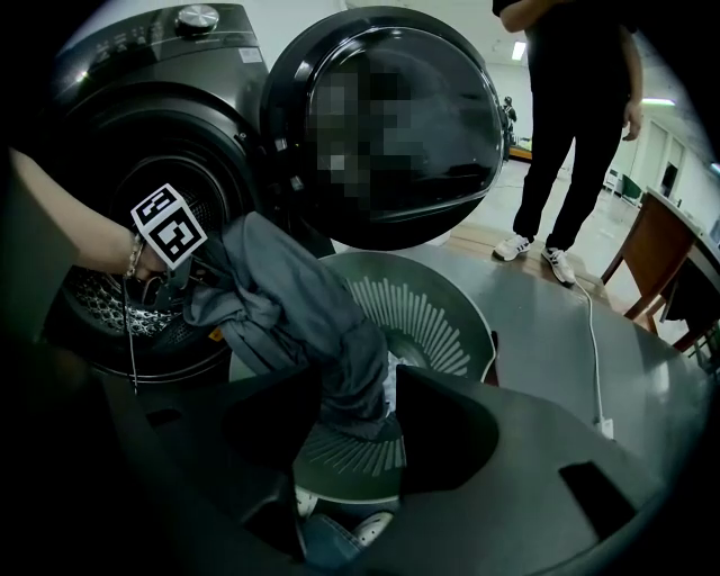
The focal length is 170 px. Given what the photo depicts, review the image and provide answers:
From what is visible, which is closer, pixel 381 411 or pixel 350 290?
pixel 381 411

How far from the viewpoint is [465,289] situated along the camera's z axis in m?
0.528

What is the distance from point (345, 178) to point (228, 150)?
0.650 feet

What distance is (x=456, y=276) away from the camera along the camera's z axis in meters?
0.577

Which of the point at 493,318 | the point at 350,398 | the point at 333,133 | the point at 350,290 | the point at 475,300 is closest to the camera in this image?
the point at 333,133

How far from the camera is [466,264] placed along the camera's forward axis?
0.605m

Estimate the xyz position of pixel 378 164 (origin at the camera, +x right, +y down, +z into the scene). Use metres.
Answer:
(0.029, -0.173, 0.213)

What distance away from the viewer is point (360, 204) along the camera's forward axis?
0.244 metres

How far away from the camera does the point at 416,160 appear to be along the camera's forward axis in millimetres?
217

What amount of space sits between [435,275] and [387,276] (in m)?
0.101

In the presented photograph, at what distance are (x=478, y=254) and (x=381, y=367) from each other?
2.554 ft

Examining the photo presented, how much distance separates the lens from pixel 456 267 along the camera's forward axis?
23.94 inches

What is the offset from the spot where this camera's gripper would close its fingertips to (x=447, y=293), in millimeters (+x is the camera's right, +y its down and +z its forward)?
(131, -42, 116)

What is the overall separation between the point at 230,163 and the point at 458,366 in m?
0.482

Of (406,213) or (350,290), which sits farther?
(350,290)

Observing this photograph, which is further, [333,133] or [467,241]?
[467,241]

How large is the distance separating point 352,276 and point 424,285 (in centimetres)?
14.2

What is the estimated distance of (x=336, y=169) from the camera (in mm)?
207

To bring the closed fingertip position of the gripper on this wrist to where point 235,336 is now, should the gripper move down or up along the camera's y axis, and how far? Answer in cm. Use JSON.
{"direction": "down", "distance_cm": 2.7}

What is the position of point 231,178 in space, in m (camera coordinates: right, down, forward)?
(-0.218, -0.183, 0.221)

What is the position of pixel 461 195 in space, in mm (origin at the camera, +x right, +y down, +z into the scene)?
(186, -163, 258)

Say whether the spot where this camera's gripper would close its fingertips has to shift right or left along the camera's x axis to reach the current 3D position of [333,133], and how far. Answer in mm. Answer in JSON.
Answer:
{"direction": "left", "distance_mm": 26}

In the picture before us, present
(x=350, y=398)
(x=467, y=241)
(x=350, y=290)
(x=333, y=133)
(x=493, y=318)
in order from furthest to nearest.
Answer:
1. (x=467, y=241)
2. (x=493, y=318)
3. (x=350, y=290)
4. (x=350, y=398)
5. (x=333, y=133)

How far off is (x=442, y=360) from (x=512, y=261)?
755 mm

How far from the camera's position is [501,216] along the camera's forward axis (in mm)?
1079

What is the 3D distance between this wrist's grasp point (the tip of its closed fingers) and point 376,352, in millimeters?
218

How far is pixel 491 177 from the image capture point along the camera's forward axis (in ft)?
0.780
